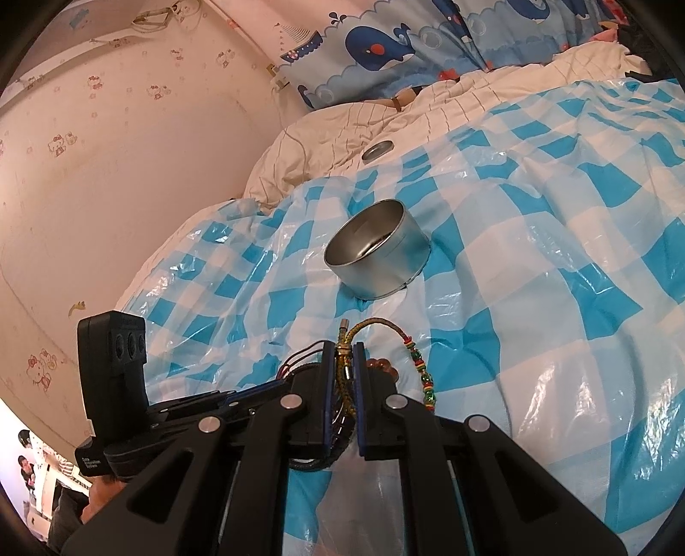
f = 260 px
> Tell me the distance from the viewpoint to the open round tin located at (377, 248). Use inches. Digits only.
8
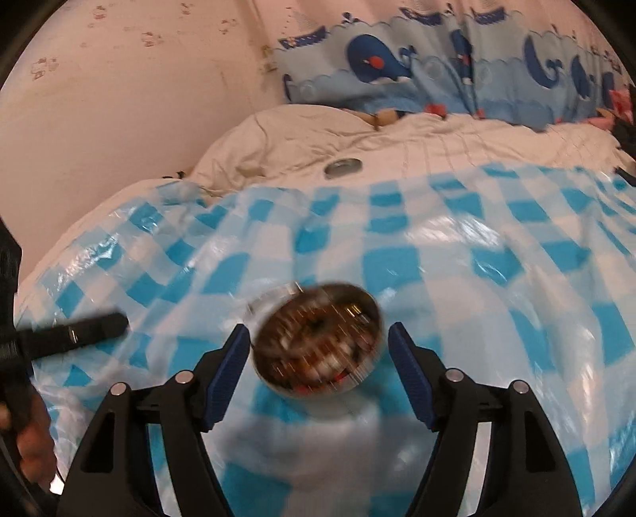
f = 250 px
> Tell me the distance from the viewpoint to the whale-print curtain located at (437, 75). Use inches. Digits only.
24
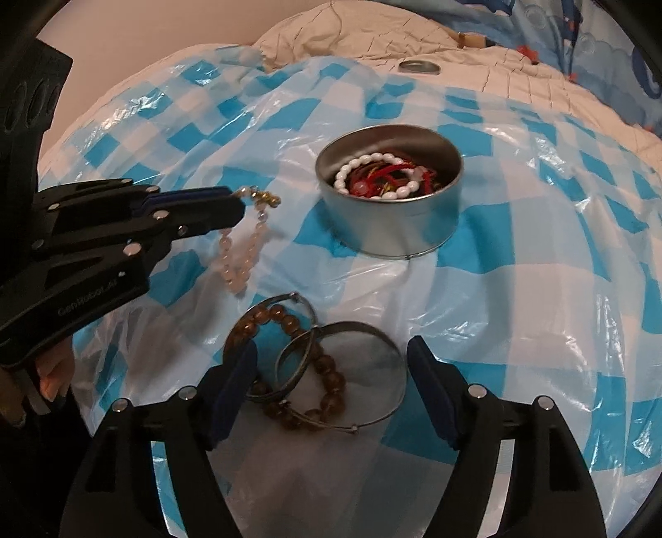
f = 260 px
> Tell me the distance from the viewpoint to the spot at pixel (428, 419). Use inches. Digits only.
4
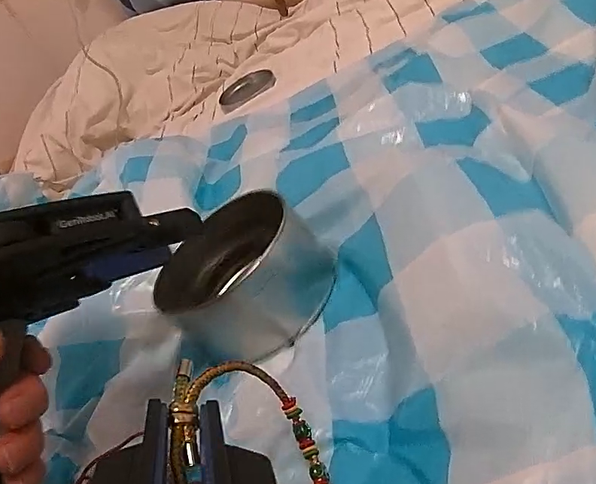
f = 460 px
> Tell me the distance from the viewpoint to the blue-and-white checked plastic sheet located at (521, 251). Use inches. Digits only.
7
